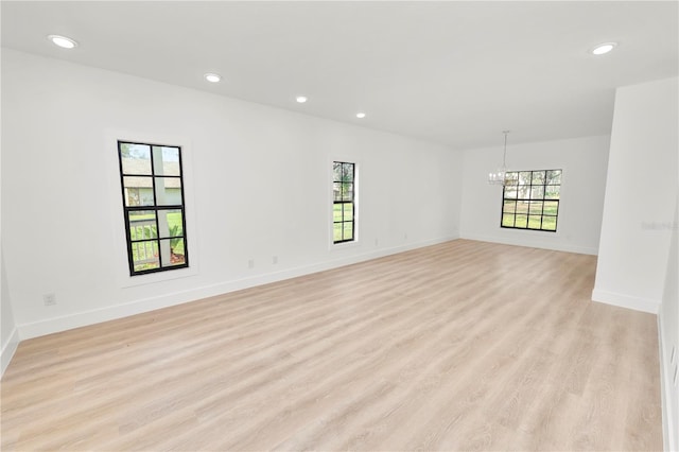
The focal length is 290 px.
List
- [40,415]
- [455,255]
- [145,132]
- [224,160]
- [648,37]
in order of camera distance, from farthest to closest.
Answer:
1. [455,255]
2. [224,160]
3. [145,132]
4. [648,37]
5. [40,415]

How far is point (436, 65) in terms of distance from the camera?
2807 mm

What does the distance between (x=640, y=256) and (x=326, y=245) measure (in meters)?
4.17

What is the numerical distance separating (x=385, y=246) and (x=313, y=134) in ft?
9.51

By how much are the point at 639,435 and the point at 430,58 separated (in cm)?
309

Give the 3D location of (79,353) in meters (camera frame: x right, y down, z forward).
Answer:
(-2.27, 1.11, 2.50)

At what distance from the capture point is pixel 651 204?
10.7 ft

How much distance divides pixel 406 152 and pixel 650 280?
14.8 feet

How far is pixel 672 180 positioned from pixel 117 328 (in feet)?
20.1

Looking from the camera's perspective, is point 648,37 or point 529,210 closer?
point 648,37

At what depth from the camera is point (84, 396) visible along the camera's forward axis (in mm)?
1992

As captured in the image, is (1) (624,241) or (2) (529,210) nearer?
(1) (624,241)

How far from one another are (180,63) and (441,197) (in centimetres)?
671

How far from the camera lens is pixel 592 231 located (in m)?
6.51

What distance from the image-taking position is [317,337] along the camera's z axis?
2.78 m

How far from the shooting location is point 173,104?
11.1 ft

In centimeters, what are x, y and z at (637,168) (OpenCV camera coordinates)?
(343, -67, 331)

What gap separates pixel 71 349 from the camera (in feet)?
8.41

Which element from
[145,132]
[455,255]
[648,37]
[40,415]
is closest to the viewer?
[40,415]

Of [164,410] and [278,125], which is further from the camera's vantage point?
[278,125]

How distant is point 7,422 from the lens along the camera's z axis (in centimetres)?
175

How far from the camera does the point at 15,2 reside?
1914mm

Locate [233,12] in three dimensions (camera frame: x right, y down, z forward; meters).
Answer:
(-0.74, -1.50, 2.02)
